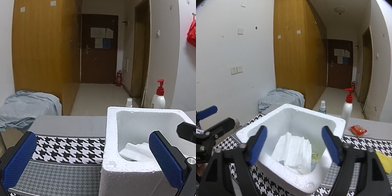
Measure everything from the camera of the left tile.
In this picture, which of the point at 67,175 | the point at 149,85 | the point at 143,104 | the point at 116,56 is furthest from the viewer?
the point at 116,56

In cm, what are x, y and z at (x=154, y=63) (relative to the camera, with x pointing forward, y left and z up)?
(186.7, -84.6, 50.9)

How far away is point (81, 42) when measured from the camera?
3.570 m

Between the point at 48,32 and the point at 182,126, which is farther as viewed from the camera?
the point at 48,32

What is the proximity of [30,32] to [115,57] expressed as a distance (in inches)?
113.86

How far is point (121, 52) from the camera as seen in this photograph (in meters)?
3.718

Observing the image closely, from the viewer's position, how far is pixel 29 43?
1.222m

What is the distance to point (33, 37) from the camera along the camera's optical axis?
1.203 metres

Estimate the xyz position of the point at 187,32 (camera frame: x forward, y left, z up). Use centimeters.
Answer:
(114.5, -101.2, 71.1)

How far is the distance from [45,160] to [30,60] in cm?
126.2

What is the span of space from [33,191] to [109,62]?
382.0cm

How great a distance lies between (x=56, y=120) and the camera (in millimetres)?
540

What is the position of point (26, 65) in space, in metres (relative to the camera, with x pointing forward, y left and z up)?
(1.307, 0.771, 0.344)

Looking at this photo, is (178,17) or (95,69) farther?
(95,69)

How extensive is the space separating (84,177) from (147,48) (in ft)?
7.525

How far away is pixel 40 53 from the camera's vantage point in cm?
127.0

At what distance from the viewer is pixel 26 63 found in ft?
4.247

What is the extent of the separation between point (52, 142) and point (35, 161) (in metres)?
0.097

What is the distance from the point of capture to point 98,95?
302.2cm

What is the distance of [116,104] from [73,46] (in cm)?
134.9

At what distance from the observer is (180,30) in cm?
114.1

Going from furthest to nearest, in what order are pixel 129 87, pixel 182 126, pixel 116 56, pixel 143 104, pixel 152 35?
pixel 116 56 > pixel 129 87 > pixel 143 104 > pixel 152 35 > pixel 182 126

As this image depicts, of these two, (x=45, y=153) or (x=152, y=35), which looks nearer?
(x=45, y=153)
